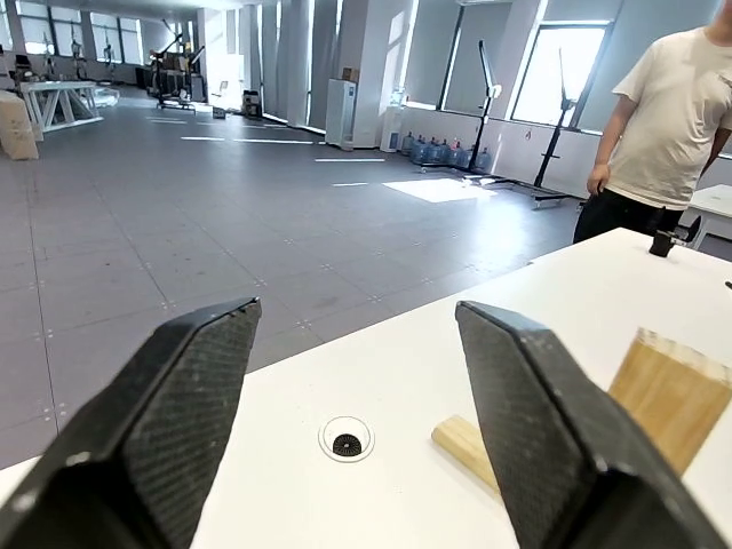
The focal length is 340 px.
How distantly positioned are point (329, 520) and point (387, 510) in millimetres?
50

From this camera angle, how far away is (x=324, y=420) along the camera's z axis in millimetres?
367

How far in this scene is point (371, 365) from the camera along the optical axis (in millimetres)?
450

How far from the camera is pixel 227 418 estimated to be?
3.08 inches

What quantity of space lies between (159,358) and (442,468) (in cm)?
34.5

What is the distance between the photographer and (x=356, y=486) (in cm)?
31.4

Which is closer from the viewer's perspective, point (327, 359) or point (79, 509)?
point (79, 509)

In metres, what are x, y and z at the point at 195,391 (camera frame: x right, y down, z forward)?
(-0.032, 0.019, 0.065)

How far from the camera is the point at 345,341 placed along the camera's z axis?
481 millimetres

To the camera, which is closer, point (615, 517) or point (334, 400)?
point (615, 517)

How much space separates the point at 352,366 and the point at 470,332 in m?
0.36

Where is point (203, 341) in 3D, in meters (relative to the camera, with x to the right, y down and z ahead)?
(-0.032, 0.010, 0.068)

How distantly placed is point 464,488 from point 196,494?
32.9cm

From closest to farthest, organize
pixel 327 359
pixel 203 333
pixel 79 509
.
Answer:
pixel 79 509, pixel 203 333, pixel 327 359

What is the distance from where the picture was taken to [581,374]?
0.198 ft

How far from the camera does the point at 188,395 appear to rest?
63mm

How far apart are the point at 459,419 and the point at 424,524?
0.11 metres

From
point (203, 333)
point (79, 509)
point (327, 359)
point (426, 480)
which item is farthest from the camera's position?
point (327, 359)

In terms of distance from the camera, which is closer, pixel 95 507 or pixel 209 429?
pixel 95 507

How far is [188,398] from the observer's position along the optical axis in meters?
0.06

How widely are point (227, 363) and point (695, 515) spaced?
3.17 inches

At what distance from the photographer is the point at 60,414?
1091 millimetres

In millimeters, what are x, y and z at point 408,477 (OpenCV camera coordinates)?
(41, 176, 330)
